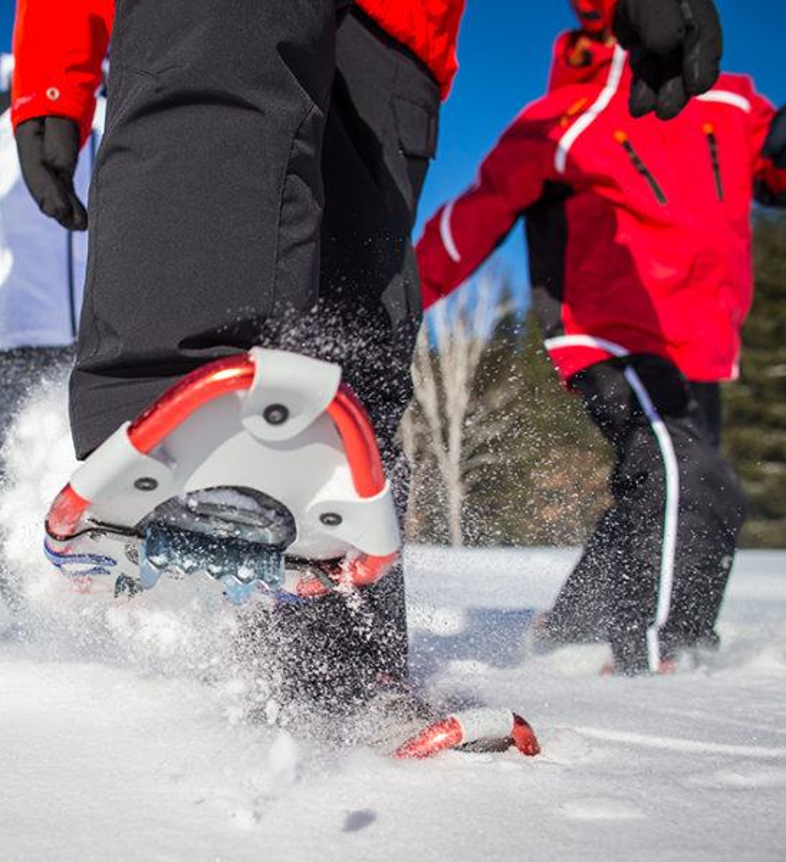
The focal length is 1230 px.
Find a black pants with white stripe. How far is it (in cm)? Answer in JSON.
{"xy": [654, 519], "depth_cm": 253.7}
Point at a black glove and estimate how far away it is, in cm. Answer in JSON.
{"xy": [52, 167], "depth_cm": 189.5}
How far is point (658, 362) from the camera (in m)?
2.635
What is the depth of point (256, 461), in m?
1.471
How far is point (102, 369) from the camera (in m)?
1.514
